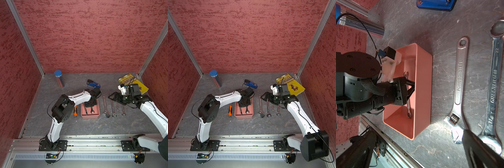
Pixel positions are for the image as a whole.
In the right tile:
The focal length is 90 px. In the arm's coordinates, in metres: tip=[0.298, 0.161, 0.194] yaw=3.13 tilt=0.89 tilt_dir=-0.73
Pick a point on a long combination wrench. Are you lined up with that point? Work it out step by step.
Long combination wrench: pixel (494, 81)
Spot straight below the gripper: (469, 109)
Error right in the image ≈ 0.049 m
Error up in the image ≈ 0.063 m
Image right, in the arm's axes = (cos(yaw), sin(yaw)) = (cos(3.13), sin(3.13)) = (-1.000, 0.012)
Image up, in the arm's axes = (-sin(yaw), cos(yaw)) = (-0.012, -1.000)
Move = error right × image right + error up × image up = 0.049 × (-1.000, 0.012) + 0.063 × (-0.012, -1.000) = (-0.050, -0.062) m
New position = tip + move = (0.298, 0.161) + (-0.050, -0.062) = (0.248, 0.099) m
Distance to move = √((-0.050)² + (-0.062)²) = 0.080 m
Lined up (within 0.02 m)? 0.080 ≥ 0.02, so no
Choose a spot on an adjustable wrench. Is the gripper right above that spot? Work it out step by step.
Adjustable wrench: pixel (459, 81)
Spot straight below the gripper: (469, 109)
Error right in the image ≈ -0.019 m
Error up in the image ≈ 0.066 m
Image right, in the arm's axes = (cos(yaw), sin(yaw)) = (cos(3.13), sin(3.13)) = (-1.000, 0.012)
Image up, in the arm's axes = (-sin(yaw), cos(yaw)) = (-0.012, -1.000)
Move = error right × image right + error up × image up = -0.019 × (-1.000, 0.012) + 0.066 × (-0.012, -1.000) = (0.018, -0.066) m
New position = tip + move = (0.298, 0.161) + (0.018, -0.066) = (0.316, 0.095) m
Distance to move = √(0.018² + (-0.066)²) = 0.068 m
Lined up (within 0.02 m)? 0.068 ≥ 0.02, so no
